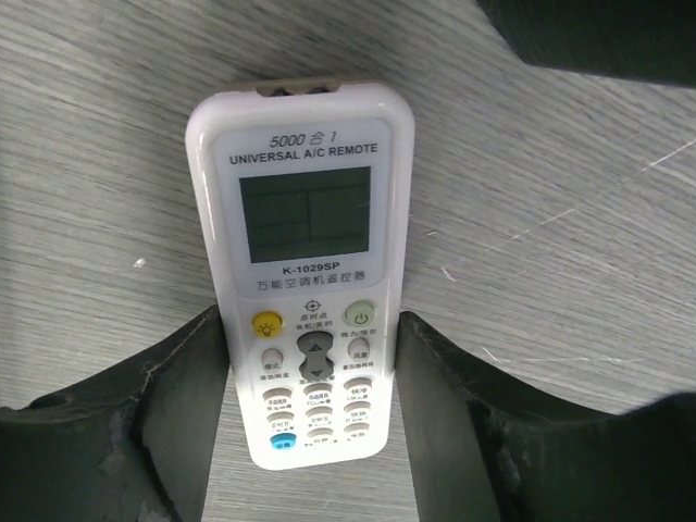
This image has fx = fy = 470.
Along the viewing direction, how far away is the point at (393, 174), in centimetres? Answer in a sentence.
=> Measured from the camera, the point at (393, 174) is 10.5 centimetres away.
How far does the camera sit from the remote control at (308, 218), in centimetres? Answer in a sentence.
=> The estimated depth of the remote control at (308, 218) from the camera is 10.6 centimetres.
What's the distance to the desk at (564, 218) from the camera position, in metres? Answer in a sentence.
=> In camera coordinates, the desk at (564, 218) has a depth of 0.157 metres.
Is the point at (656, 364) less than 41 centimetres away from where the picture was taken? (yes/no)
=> Yes.
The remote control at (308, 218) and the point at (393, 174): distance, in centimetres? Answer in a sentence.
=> Measured point to point, the remote control at (308, 218) and the point at (393, 174) are 2.1 centimetres apart.
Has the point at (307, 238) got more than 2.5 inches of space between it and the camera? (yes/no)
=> Yes.
